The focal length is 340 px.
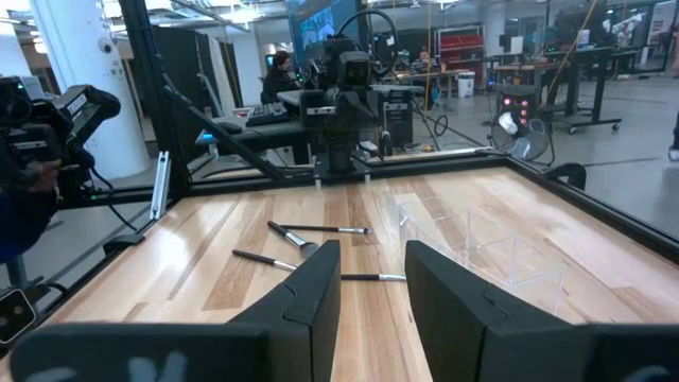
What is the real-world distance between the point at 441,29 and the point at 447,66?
42.0cm

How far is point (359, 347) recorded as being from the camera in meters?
0.311

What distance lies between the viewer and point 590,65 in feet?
12.138

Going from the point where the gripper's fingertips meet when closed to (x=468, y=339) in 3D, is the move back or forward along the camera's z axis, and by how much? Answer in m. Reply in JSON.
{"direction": "back", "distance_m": 0.045}

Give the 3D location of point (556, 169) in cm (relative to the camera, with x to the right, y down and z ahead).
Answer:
(38.0, -4.1, 60.1)

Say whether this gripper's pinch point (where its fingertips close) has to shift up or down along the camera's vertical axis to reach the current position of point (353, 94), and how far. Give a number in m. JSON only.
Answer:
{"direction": "up", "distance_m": 0.172}

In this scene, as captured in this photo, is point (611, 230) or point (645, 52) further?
point (645, 52)

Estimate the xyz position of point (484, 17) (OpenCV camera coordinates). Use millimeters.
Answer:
(1639, -1990, 3891)

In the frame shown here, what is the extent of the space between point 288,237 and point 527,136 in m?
3.214

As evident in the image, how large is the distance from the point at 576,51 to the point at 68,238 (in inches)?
181.60

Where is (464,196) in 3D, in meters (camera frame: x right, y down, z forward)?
(0.219, 0.008, 0.608)

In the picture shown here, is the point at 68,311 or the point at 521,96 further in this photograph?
the point at 521,96

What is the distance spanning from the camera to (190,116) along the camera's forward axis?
2.276ft

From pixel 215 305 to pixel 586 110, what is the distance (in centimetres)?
461.9

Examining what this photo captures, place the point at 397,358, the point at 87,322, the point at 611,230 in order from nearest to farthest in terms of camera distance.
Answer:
1. the point at 397,358
2. the point at 87,322
3. the point at 611,230

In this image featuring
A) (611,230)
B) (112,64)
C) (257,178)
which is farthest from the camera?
(112,64)

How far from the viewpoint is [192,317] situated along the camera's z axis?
37.1cm

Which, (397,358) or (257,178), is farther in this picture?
(257,178)

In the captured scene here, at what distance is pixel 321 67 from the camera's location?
60.5cm

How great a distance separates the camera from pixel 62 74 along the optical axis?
10.940 feet

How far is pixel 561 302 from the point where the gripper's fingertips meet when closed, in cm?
32.1

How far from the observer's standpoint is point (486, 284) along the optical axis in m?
0.074

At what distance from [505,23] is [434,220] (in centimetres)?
423.1

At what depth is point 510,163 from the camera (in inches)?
28.57

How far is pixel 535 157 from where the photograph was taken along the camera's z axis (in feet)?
10.305

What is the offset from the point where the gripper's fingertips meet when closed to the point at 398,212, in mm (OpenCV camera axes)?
(85, 15, 462)

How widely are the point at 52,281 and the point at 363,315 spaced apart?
0.406 metres
